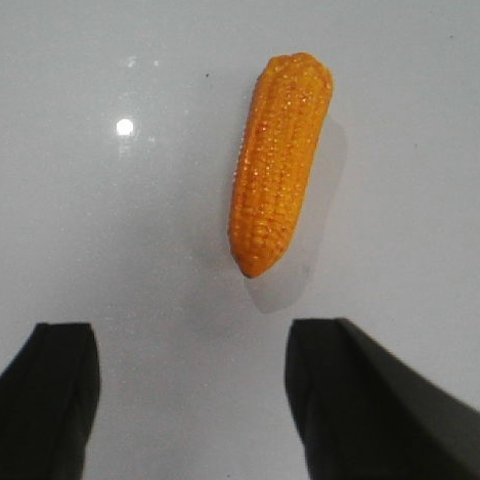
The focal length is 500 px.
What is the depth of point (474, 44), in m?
0.34
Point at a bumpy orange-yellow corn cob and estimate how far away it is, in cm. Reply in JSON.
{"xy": [291, 98], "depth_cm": 28.9}
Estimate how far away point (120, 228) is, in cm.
32.1
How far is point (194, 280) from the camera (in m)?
0.30
